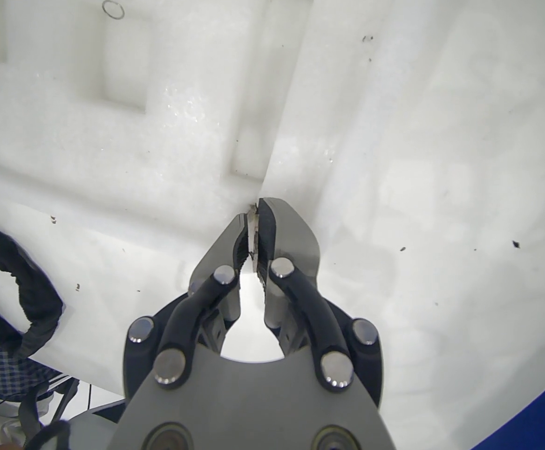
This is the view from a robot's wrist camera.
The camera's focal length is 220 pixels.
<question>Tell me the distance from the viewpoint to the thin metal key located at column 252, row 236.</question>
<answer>11.6 centimetres</answer>
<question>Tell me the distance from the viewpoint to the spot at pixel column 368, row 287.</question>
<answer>19.2 centimetres</answer>
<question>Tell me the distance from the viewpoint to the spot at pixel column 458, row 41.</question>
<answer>11.1 centimetres</answer>
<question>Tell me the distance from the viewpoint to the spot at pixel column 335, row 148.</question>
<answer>12.5 centimetres</answer>
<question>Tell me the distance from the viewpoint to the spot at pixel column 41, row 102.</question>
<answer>12.0 centimetres</answer>
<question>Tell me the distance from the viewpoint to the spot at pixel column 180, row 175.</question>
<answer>13.8 centimetres</answer>
